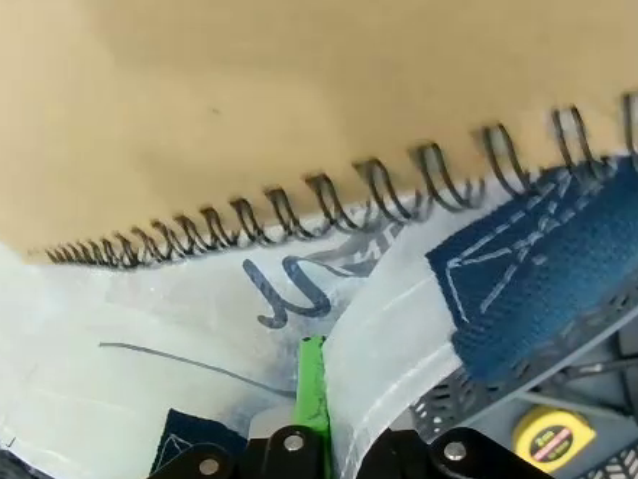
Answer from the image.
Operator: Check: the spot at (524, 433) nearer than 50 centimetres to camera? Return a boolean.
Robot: true
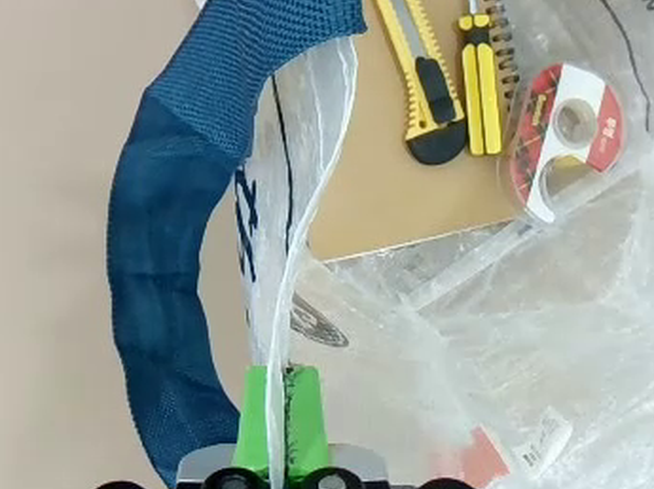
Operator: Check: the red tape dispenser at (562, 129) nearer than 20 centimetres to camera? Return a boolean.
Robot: false
